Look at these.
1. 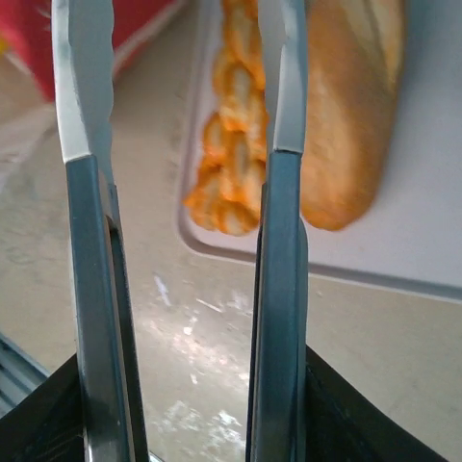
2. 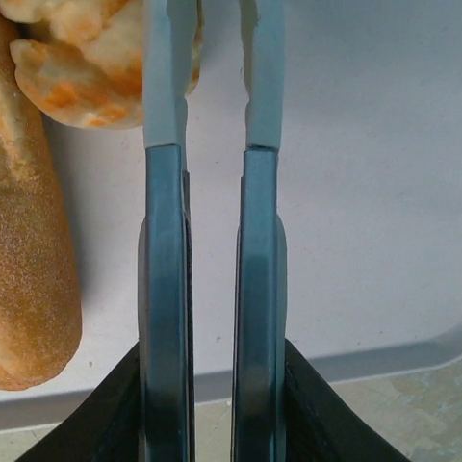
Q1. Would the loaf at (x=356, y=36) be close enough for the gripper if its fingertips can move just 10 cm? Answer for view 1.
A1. Nope

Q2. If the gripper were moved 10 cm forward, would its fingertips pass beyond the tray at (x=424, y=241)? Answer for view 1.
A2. Nope

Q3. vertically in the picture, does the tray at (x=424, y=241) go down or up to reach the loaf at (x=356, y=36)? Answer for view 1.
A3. up

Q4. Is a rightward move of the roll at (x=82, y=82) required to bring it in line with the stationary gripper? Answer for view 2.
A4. Yep

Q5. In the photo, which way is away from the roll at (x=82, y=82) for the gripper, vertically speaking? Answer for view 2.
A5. down

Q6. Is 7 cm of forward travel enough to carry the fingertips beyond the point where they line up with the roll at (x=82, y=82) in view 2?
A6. Yep

